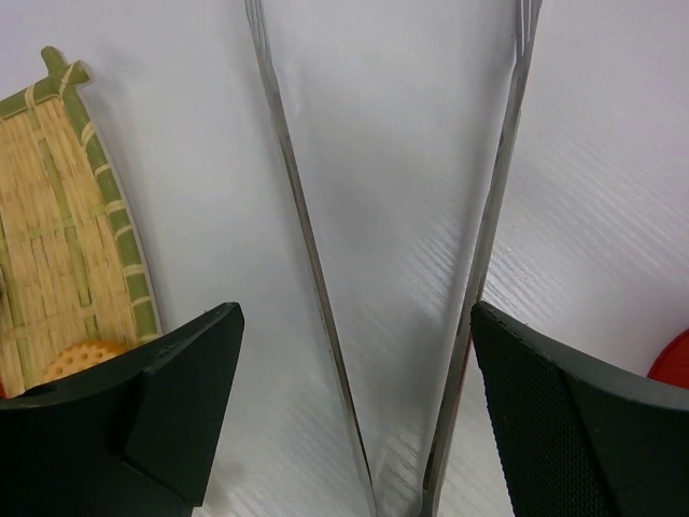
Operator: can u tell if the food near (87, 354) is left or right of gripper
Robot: left
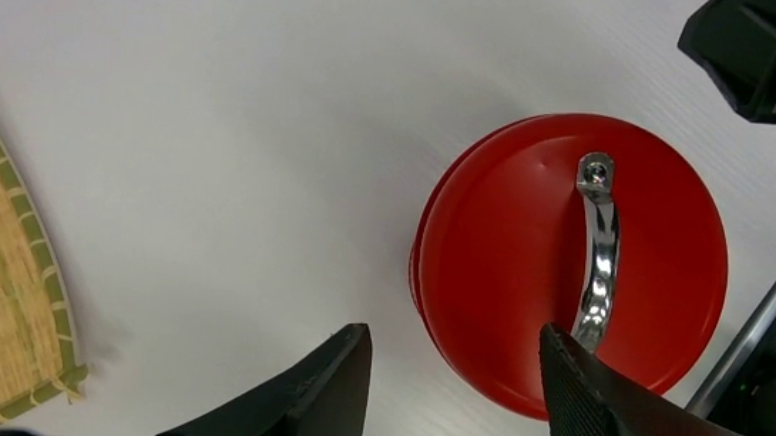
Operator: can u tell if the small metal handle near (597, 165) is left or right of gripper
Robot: right
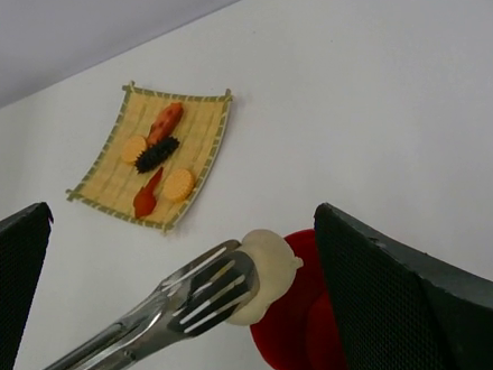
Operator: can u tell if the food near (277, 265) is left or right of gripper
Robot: right
